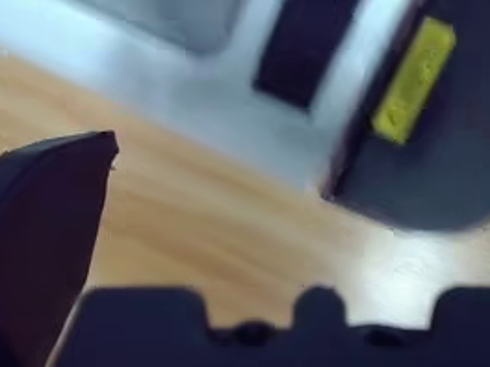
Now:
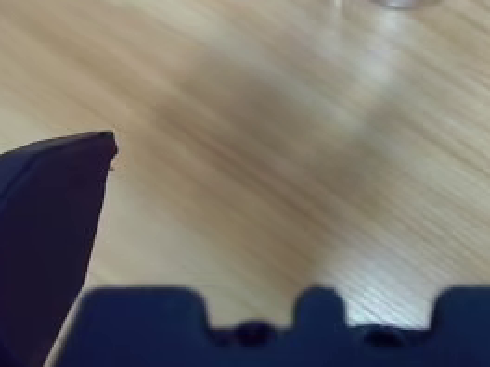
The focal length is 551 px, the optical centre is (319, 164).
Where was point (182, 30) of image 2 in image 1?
[246, 226]
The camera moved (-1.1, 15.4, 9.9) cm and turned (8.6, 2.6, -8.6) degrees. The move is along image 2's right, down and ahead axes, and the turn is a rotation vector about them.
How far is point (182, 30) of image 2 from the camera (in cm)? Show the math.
In image 1: (246, 226)
Lens distortion: small
With the camera's turn undone = (246, 226) rotated by (-8.6, -2.6, 8.6) degrees = (203, 298)
Shift in y = 298 - 30 = 268 px
Pixels from centre = 298 - 164 = 134 px
Depth = (focal length · move down - pixels from centre · move ahead) / shift = (551 · 15.4 - 134 · 9.9) / 268 = (8485.4 - 1326.6) / 268 = 7158.8 / 268 = 26.7 cm
